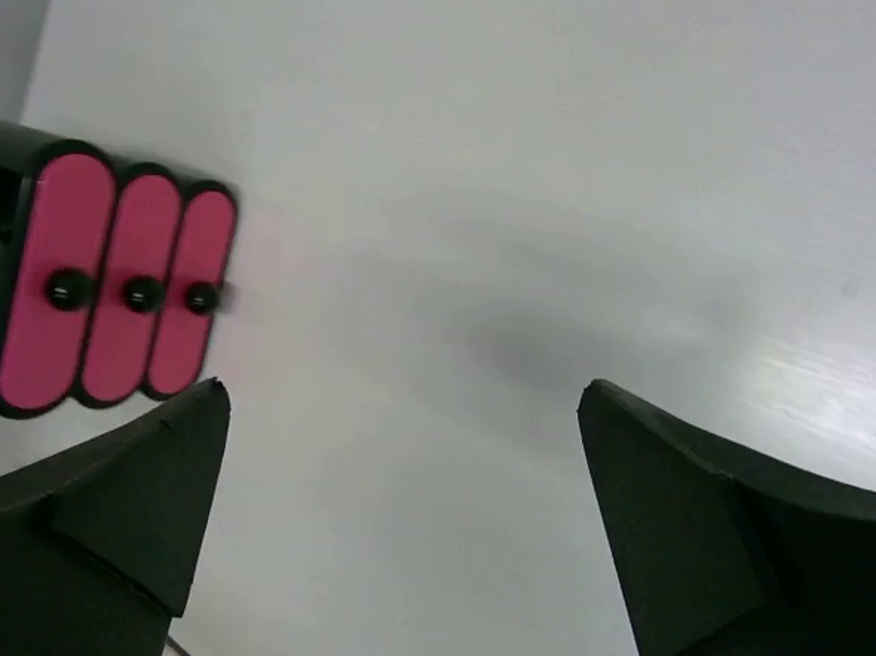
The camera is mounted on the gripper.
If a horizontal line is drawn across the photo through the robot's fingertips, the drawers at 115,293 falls above it.
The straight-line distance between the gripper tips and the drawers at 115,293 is 34.6 cm.
